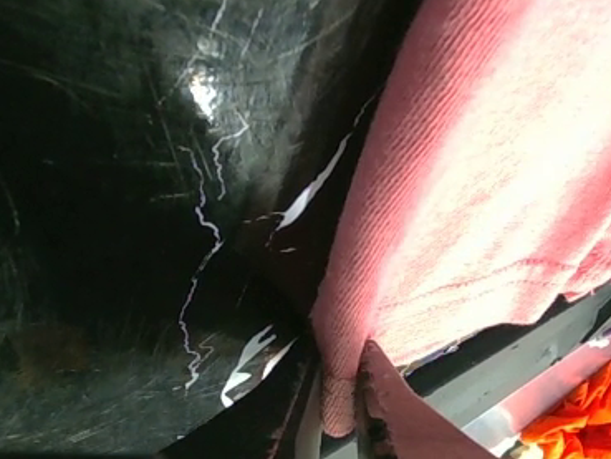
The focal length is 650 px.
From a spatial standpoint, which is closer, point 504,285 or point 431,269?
point 431,269

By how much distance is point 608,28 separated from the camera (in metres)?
0.103

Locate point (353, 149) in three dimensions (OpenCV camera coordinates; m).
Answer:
(0.008, -0.012, 0.101)

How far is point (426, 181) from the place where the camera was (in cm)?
9.7

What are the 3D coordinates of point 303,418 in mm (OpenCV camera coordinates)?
(0, 32, 109)

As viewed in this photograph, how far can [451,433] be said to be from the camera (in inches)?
3.44

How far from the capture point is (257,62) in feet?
0.249

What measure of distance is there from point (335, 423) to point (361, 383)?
20 millimetres

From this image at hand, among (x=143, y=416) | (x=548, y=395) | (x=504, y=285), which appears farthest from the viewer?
(x=548, y=395)

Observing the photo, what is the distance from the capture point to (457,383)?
0.967ft

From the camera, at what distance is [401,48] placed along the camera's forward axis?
87mm

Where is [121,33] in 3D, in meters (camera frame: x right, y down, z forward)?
(-0.017, -0.018, 0.063)

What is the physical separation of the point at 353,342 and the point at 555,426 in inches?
31.81

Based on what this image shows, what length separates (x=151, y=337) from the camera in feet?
0.350

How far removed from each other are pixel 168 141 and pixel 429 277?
0.244 ft

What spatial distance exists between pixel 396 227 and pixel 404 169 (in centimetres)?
1.3

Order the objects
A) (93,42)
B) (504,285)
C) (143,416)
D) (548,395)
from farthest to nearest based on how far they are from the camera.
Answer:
(548,395) > (504,285) > (143,416) > (93,42)

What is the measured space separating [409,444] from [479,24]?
0.178 ft

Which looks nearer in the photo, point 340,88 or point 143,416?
point 340,88

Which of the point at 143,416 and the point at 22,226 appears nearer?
the point at 22,226

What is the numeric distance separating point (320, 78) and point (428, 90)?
1.4 cm

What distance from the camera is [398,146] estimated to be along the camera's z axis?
9.1 cm

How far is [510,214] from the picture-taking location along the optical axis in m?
0.132
